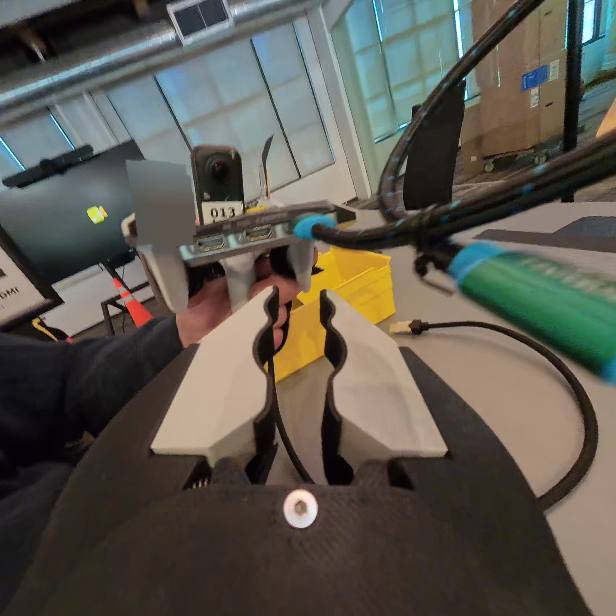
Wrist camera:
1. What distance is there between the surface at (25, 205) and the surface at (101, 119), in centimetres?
163.9
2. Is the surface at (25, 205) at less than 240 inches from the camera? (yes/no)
yes
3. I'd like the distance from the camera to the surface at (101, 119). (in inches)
145.5
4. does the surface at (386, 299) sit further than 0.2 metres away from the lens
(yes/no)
yes
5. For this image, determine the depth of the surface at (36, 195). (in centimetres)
289.7
